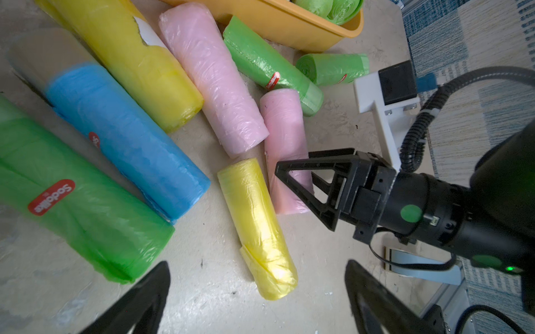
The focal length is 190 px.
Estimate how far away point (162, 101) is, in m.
0.151
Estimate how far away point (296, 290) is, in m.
0.238
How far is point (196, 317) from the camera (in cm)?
17.6
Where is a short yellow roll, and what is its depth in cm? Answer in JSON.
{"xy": [255, 213], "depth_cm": 17.8}
